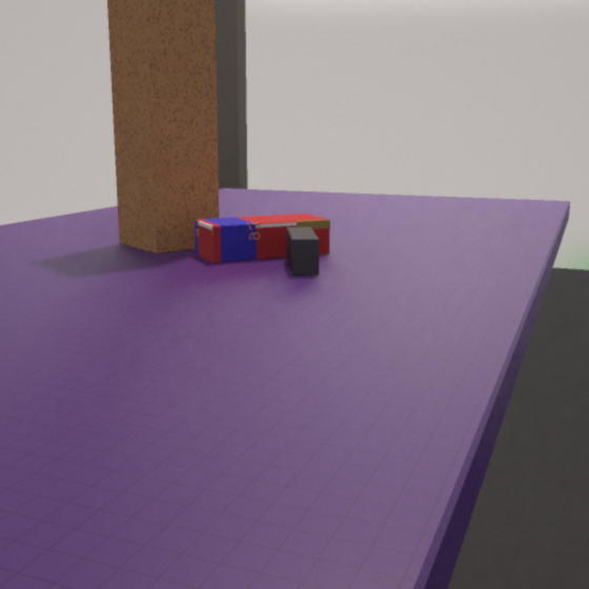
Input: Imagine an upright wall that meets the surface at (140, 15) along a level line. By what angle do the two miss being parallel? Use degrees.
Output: 0°
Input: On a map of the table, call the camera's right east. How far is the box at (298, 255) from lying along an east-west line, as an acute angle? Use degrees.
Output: 86°
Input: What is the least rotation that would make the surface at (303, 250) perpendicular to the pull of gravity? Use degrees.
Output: 90°
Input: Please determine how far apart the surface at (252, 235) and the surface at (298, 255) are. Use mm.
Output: 79 mm
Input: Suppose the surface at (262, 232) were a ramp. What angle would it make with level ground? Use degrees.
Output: 90°
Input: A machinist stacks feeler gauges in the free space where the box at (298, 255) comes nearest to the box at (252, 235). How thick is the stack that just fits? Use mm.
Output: 12 mm
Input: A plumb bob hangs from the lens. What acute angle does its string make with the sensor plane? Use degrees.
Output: 13°
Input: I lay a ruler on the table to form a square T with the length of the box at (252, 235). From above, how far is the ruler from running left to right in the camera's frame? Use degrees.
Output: 65°
